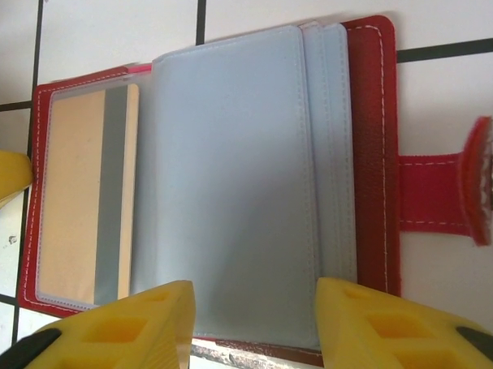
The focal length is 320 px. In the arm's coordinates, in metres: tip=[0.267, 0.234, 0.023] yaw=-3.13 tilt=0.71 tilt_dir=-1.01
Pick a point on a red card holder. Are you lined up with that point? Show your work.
Red card holder: at (369, 142)
Spot straight below the gripper: (262, 291)
Offset right in the picture ≈ 0.033 m
Offset up in the picture ≈ 0.044 m
Picture right, in the arm's axes = (cos(yaw), sin(yaw)) = (cos(-3.13), sin(-3.13)) = (-1.000, -0.012)
Picture up, in the arm's axes = (-sin(yaw), cos(yaw)) = (0.012, -1.000)
Move = offset right * picture right + offset up * picture up = 0.033 * (-1.000, -0.012) + 0.044 * (0.012, -1.000) = (-0.032, -0.044) m
Target = tip + move = (0.267, 0.234) + (-0.032, -0.044) = (0.235, 0.190) m
Distance to move = sqrt((-0.032)^2 + (-0.044)^2) = 0.054 m
Lined up (within 0.02 m)? 0.054 >= 0.02, so no
